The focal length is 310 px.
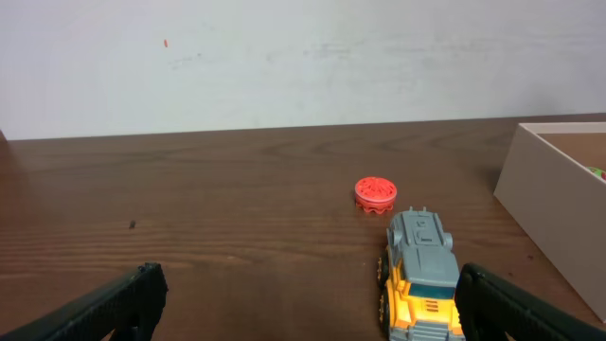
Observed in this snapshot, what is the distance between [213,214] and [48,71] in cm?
43.7

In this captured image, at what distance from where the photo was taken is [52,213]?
0.40m

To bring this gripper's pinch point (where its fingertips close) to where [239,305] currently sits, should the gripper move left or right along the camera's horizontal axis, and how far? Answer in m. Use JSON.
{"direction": "left", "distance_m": 0.060}

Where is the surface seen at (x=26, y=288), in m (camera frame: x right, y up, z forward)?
(-0.275, -0.116, 0.301)

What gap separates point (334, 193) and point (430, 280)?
21.6 cm

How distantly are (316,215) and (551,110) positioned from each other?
0.58m

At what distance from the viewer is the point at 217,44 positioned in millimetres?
531

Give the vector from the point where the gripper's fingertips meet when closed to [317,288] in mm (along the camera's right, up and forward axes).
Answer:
(12, -78, 197)

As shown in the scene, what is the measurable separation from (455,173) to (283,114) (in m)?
0.33

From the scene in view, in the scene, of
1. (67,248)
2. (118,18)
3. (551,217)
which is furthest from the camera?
(118,18)

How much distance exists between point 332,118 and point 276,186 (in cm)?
23.2

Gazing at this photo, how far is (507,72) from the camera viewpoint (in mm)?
579

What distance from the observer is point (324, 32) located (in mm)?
529

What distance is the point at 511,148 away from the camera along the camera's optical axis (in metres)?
0.36

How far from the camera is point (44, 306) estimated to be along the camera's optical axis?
11.16 inches

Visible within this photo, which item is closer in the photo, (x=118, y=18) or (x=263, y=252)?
(x=263, y=252)

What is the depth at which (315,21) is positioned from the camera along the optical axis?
1.705 ft

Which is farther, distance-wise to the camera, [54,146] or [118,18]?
[54,146]

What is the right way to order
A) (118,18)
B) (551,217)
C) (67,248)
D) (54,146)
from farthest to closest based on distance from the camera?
(54,146) → (118,18) → (67,248) → (551,217)

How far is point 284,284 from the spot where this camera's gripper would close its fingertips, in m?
0.22

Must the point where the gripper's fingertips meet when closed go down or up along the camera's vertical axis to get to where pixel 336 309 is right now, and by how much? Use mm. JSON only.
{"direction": "down", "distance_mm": 89}

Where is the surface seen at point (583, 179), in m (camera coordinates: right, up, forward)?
(0.244, -0.008, 0.267)

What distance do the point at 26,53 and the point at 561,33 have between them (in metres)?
0.94

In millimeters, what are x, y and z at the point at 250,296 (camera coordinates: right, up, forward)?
(-52, -117, 286)

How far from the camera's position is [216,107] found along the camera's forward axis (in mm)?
590

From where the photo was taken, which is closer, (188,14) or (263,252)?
(263,252)

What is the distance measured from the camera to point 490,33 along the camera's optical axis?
0.54m
